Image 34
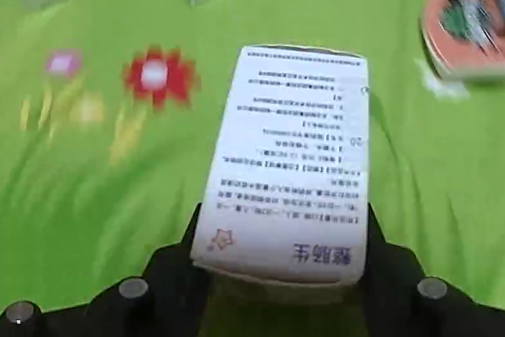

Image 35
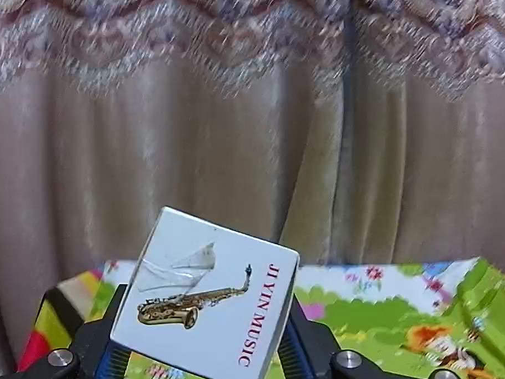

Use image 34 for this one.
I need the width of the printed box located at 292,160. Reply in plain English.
Side to side, the width of the printed box located at 292,160 is about 3.9 centimeters.
